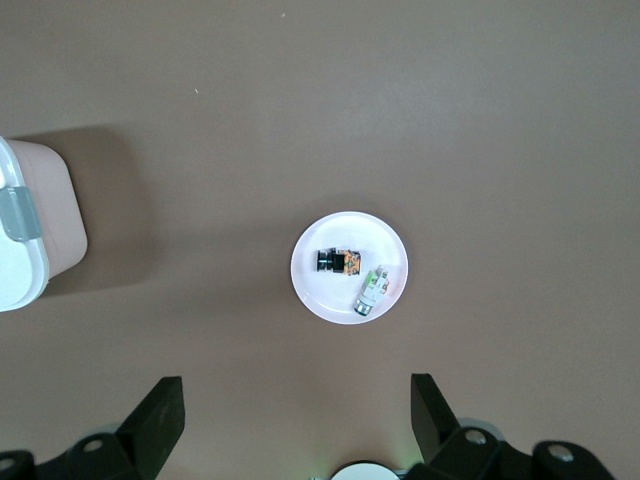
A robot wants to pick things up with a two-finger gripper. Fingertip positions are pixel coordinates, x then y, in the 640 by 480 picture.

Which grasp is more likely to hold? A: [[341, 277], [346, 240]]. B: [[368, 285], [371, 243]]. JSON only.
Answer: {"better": "A", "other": "misses"}

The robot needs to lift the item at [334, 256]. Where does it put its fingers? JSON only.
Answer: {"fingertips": [[337, 274], [340, 242]]}

